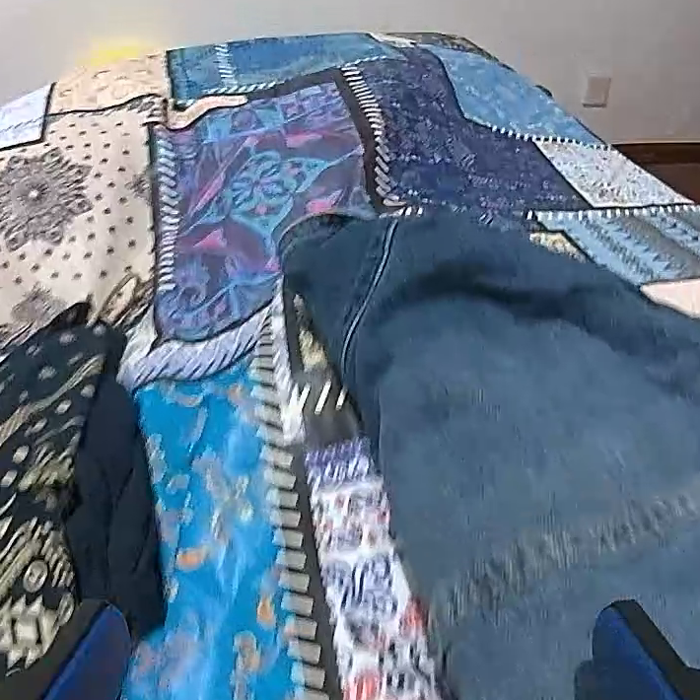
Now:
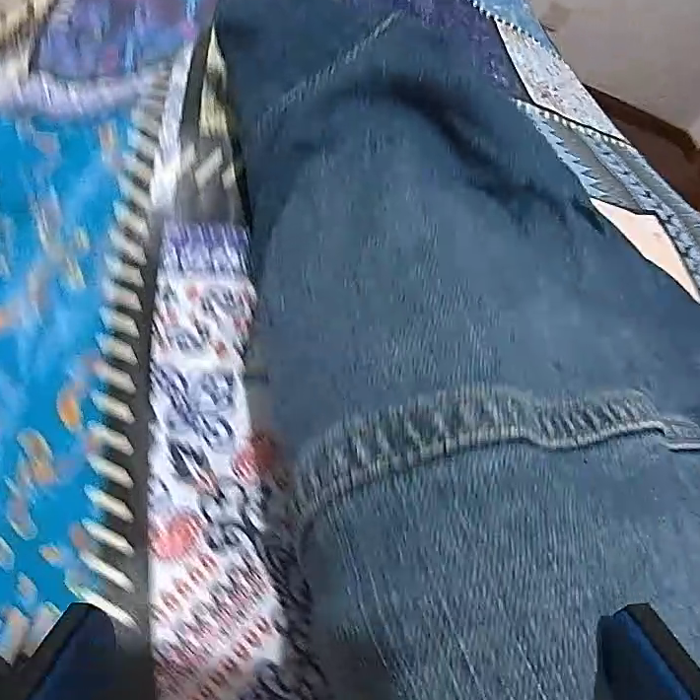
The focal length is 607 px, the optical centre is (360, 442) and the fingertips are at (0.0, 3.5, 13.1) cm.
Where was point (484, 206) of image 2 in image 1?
[541, 351]
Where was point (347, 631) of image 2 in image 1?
out of view
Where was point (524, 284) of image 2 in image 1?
[584, 412]
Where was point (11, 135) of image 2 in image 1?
[160, 400]
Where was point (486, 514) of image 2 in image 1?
[557, 627]
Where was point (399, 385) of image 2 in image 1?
[481, 542]
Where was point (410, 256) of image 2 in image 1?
[476, 427]
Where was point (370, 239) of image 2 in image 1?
[441, 423]
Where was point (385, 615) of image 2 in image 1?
out of view
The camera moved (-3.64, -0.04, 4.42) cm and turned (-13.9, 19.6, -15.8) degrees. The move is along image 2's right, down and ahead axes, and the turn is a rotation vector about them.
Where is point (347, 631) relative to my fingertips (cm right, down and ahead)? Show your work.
Same point in image 1: out of view, so can't triangulate
Estimated depth ≈ 12.1 cm
Right of the camera = (x - centre x) · depth / focal length = (347 - 360) · 12.1 / 607 = -0.3 cm
Down from the camera = (y - centre y) · depth / focal length = (631 - 442) · 12.1 / 607 = 3.8 cm
From the fingertips = (right, down, depth) - fingertips = (-0.3, 3.8, 12.1) - (0.0, 3.5, 13.1) = (-0.3, 0.3, -1.0) cm
Between the fingers? yes
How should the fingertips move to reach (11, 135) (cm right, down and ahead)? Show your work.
Same point in image 1: (160, 400)
Lens distortion: too large to triangulate
Estimated depth ≈ 22.5 cm
Right of the camera ≈ -16.5 cm
Down from the camera ≈ -14.5 cm
From the fingertips = (right, down, depth) - fingertips = (-16.5, -14.5, 22.5) - (0.0, 3.5, 13.1) = (-16.5, -18.0, 9.4) cm
Between the fingers? no
